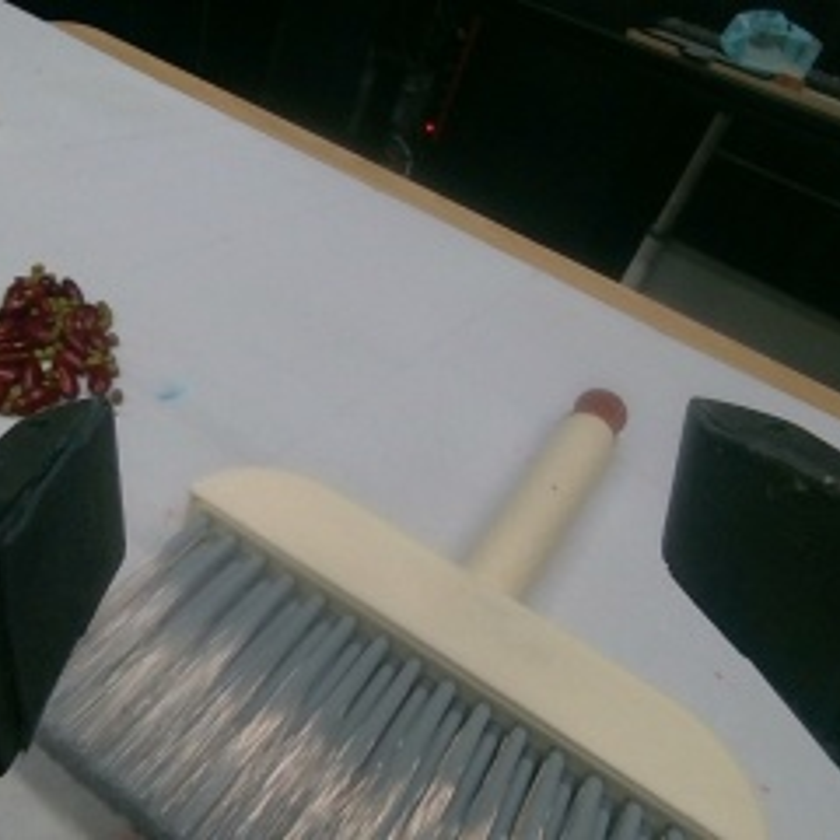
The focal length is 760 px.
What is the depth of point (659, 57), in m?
1.027
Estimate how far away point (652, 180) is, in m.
1.613
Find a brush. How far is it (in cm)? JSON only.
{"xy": [316, 687], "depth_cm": 18.9}
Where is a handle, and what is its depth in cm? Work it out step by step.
Position in the image: (509, 558)
Edges: (528, 474), (578, 507)
Span in pixels = √((578 - 528)² + (507 - 474)²) = 60 px
Real span ≈ 2.1 cm
Distance from the camera = focal length · real span / span in pixels = 760 · 2.1 / 60 = 26.6 cm
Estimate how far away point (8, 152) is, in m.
0.400
